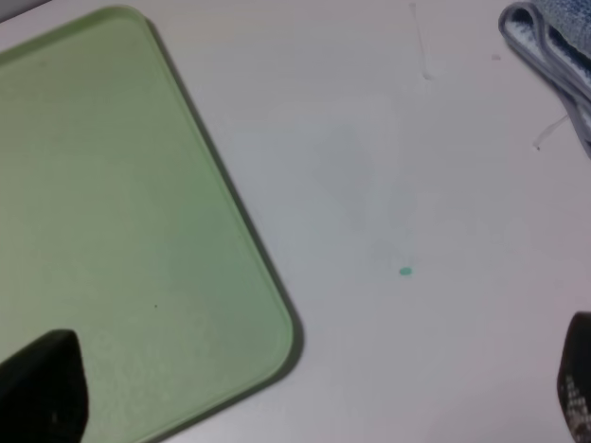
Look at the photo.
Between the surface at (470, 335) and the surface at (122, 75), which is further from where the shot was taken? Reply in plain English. It's the surface at (122, 75).
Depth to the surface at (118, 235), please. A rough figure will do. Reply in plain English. It's roughly 46 centimeters from the lens.
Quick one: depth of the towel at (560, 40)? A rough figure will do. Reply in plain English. Its depth is about 43 centimeters.
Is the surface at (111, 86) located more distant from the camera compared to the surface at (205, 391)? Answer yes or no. yes
